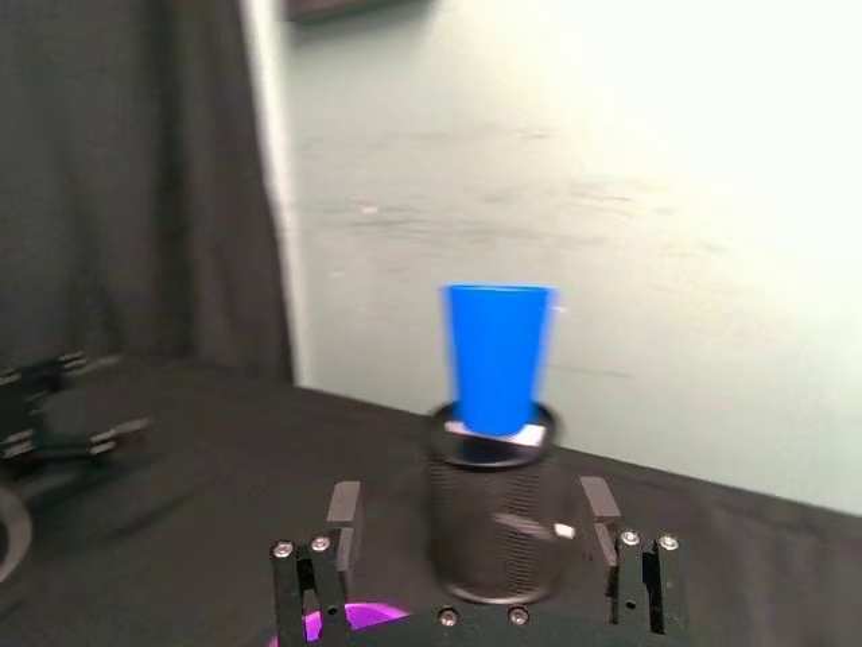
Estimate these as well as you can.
What is the length of the blue cup at its widest or tallest, whichever is longer? Use a full sentence.
Answer: The longest visible dimension of the blue cup is 3 inches.
Grasp planning: width of the blue cup? Use a full sentence.
Answer: The blue cup is approximately 2 inches in width.
